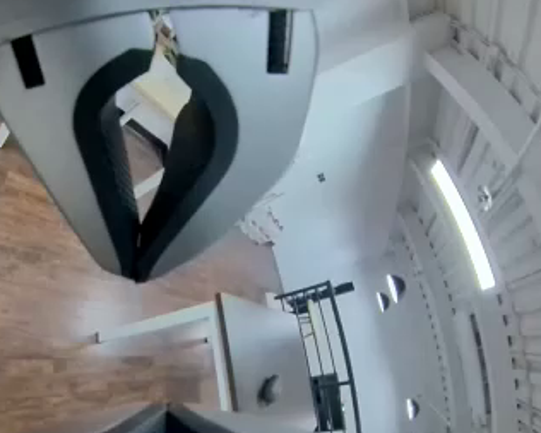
farther from camera (the spot at pixel 288,322 vs the spot at pixel 218,319):
The spot at pixel 288,322.
which farther the spot at pixel 213,259 vs the spot at pixel 40,199:
The spot at pixel 213,259.
lens-to-spot at pixel 211,300 distance:
2.28m.
the spot at pixel 173,387-the spot at pixel 279,274 closer to camera:
The spot at pixel 173,387.
Euclidean distance the spot at pixel 213,259 to the spot at pixel 288,322:
1.28m.
3D dist the spot at pixel 218,319 to the spot at pixel 279,274:
4.79m.
